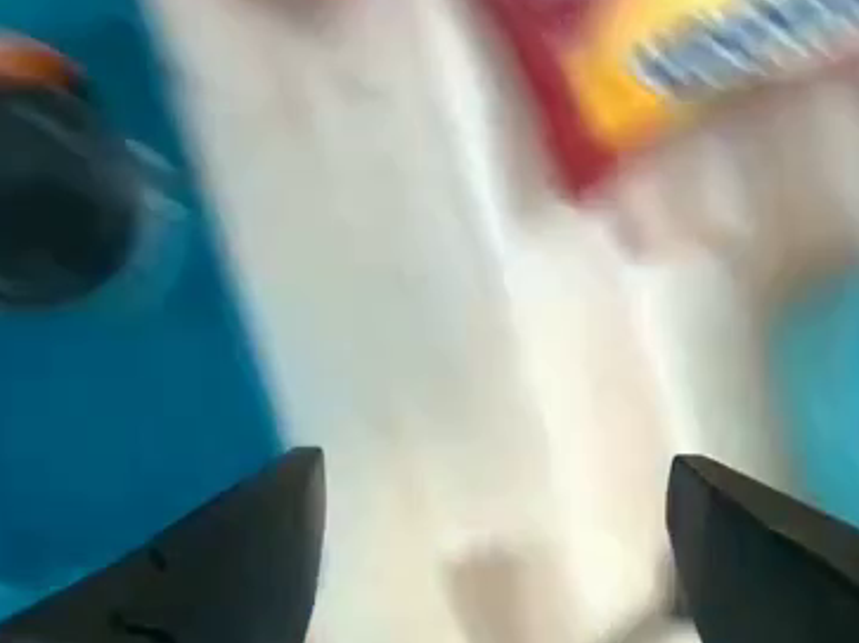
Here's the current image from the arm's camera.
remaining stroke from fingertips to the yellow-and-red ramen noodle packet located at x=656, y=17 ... 0.12 m
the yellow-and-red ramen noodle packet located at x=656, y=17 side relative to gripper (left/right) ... Right
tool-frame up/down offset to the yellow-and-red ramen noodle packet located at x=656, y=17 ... Up 0.07 m
